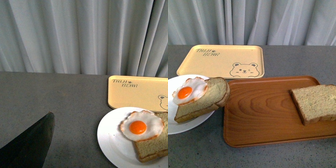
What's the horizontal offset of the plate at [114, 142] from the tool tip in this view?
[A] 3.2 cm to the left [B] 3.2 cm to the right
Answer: B
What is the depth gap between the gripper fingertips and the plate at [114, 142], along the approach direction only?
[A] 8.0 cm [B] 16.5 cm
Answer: B
